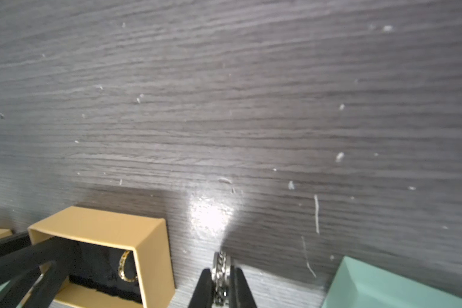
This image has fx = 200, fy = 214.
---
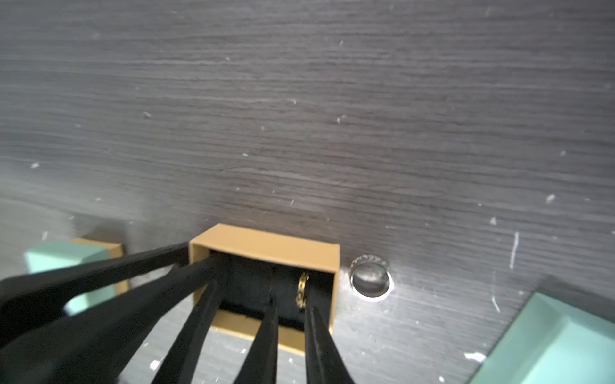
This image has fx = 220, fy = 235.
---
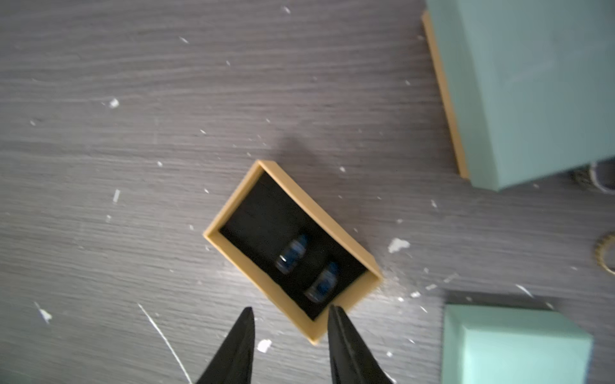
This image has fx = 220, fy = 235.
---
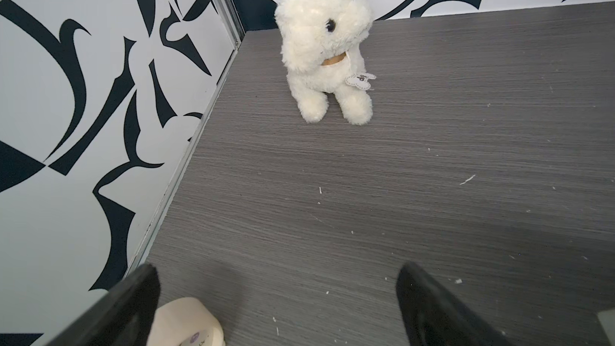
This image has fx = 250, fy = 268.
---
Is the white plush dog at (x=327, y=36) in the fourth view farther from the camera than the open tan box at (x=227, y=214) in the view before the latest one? Yes.
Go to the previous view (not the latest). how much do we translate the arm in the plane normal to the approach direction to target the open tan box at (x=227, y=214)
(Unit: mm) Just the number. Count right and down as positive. (-41, -23)
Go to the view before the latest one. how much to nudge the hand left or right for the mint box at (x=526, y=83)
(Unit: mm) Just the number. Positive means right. +79
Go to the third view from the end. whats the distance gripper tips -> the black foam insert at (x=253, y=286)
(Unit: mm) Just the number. 39
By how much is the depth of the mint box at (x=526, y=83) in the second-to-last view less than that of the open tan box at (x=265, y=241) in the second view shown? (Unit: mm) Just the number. 42
